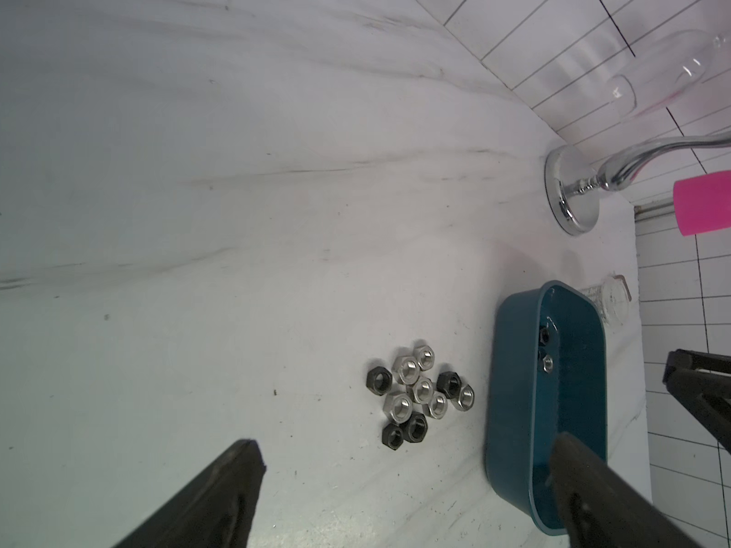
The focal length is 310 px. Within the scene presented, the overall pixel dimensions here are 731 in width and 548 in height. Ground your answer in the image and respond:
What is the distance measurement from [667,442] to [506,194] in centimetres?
61.8

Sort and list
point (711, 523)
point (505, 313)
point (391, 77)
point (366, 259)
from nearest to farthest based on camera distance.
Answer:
point (366, 259) → point (391, 77) → point (505, 313) → point (711, 523)

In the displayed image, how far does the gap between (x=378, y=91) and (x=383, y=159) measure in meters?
0.072

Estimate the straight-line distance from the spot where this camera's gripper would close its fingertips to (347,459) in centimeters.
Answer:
19.4

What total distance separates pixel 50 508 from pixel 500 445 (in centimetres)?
34.6

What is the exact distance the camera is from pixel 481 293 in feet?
1.229

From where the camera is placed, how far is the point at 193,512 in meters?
0.072

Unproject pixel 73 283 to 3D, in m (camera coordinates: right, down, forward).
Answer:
(-0.167, 0.005, 0.193)

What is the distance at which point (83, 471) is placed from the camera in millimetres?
185

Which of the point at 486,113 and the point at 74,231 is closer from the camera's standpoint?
the point at 74,231

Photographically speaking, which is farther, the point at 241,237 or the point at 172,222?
the point at 241,237

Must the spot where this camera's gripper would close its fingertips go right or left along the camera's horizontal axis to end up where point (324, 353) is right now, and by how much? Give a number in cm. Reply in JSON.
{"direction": "left", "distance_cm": 4.2}

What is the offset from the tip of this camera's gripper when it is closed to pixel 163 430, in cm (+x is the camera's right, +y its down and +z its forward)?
(-13.4, 4.1, 11.0)

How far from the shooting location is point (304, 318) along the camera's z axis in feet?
0.848

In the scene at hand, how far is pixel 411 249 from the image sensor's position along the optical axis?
326 millimetres

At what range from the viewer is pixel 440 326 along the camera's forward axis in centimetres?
33.4

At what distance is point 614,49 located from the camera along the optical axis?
389 mm

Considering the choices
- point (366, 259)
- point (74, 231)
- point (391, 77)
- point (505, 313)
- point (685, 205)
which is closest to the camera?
point (74, 231)

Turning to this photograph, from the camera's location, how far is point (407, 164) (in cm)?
33.8

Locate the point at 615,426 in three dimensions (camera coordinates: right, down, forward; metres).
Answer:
(0.452, 0.258, 0.515)

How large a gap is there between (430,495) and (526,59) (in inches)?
21.12

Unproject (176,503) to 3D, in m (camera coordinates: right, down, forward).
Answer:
(-0.042, 0.048, 0.073)

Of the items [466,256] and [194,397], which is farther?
[466,256]

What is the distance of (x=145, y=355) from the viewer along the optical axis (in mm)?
205

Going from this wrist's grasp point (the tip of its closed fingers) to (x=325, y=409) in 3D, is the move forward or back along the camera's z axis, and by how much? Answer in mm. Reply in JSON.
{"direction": "forward", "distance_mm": 163}

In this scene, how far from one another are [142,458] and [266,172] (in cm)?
19.8
